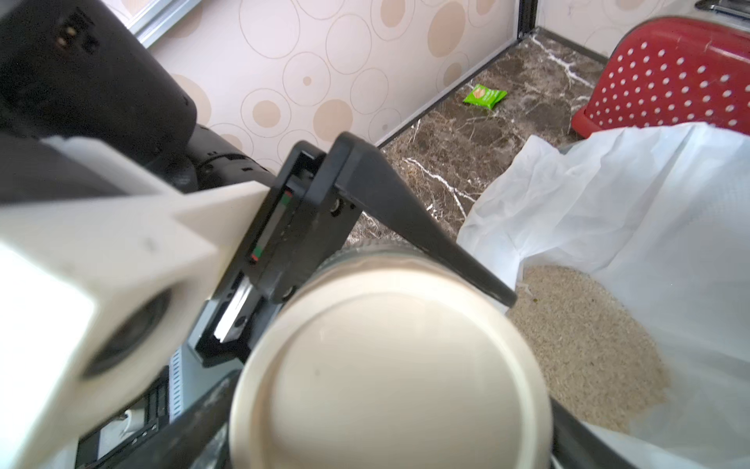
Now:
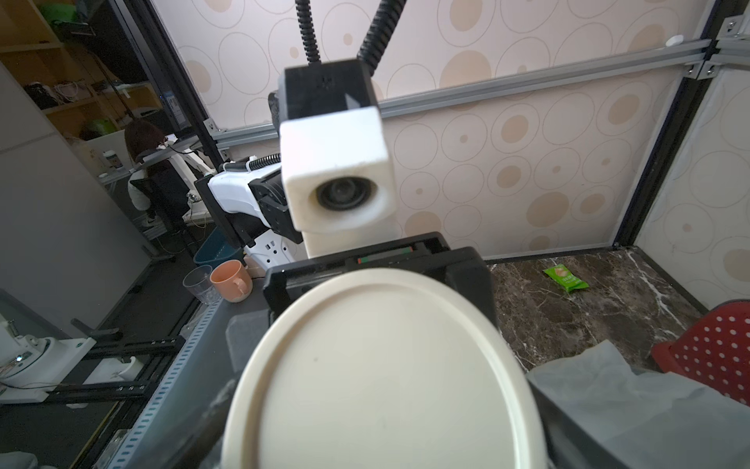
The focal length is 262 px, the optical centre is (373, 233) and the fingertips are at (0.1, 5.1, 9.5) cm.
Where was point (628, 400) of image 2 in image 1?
[563, 183]
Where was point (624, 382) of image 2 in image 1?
[555, 168]
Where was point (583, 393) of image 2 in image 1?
[523, 201]
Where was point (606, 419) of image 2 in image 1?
[549, 211]
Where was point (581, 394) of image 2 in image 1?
[521, 203]
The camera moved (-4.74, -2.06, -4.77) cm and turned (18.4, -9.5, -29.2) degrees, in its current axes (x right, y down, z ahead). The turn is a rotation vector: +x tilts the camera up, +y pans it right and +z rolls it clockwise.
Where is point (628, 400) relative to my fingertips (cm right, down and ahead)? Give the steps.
Match in image 1: (563, 183)
Lens distortion: small
Without the rotation = (563, 183) rotated by (-18.4, 9.5, 29.2) degrees = (629, 397)
Shift in y = 397 − 400 = -3 px, too small to triangulate
Depth by eye ≈ 21.9 cm
Right of the camera ≈ 21.3 cm
Down from the camera ≈ 13.1 cm
From the fingertips = (right, down, depth) − fingertips = (21.3, 13.1, 21.9) − (0.1, 5.1, 9.5) = (21.2, 8.0, 12.4) cm
Between the fingers? no
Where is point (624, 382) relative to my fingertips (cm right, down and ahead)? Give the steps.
Match in image 1: (555, 168)
Lens distortion: small
Without the rotation = (555, 168) rotated by (-18.4, 9.5, 29.2) degrees = (623, 374)
Shift in y = 374 − 382 = -8 px, too small to triangulate
Depth by eye ≈ 22.2 cm
Right of the camera ≈ 21.3 cm
Down from the camera ≈ 11.8 cm
From the fingertips = (right, down, depth) − fingertips = (21.3, 11.8, 22.2) − (0.1, 5.1, 9.5) = (21.2, 6.7, 12.7) cm
Between the fingers? no
